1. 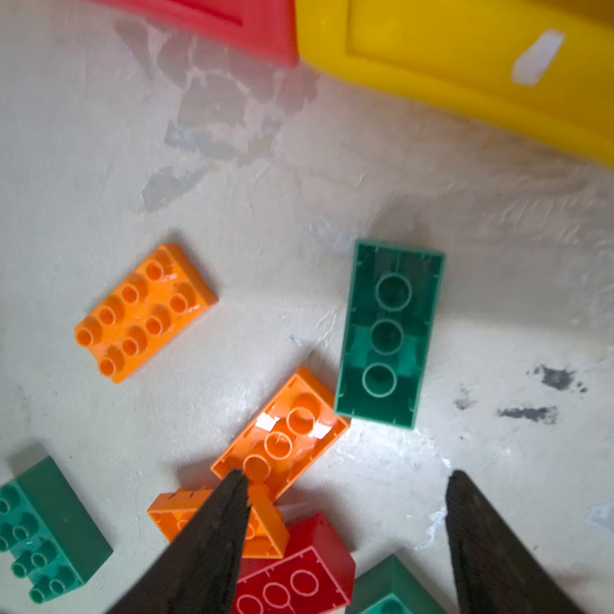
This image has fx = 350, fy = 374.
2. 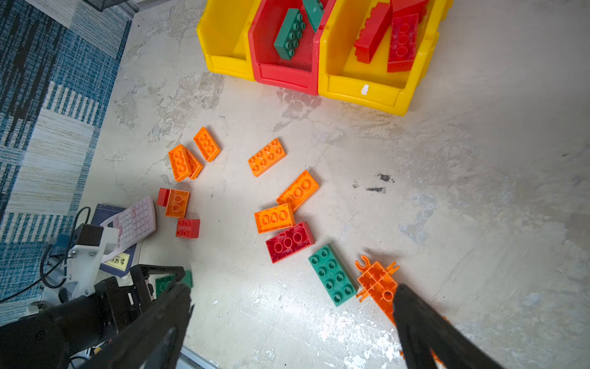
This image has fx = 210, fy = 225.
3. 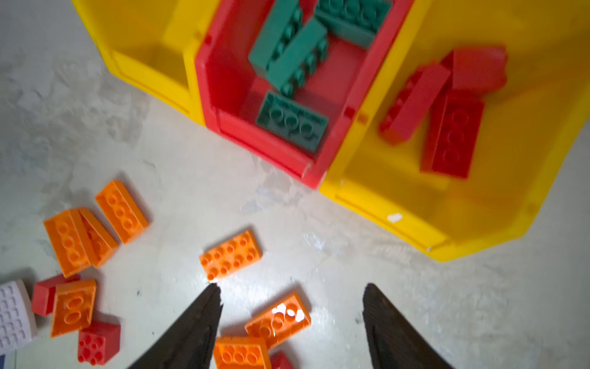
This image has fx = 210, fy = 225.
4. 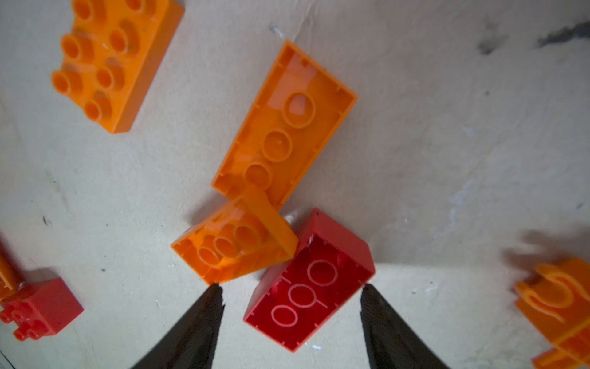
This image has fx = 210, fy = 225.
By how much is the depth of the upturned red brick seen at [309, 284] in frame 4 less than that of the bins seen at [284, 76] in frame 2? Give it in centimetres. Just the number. 22.4
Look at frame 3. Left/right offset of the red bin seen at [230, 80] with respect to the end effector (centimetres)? 5.2 left
